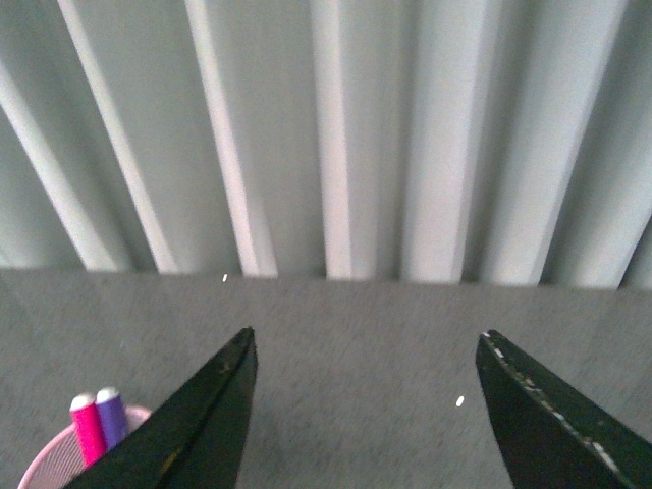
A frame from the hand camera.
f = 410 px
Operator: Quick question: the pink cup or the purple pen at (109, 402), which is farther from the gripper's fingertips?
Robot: the pink cup
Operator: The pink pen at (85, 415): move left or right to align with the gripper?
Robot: right
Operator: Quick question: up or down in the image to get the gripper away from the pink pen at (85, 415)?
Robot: up
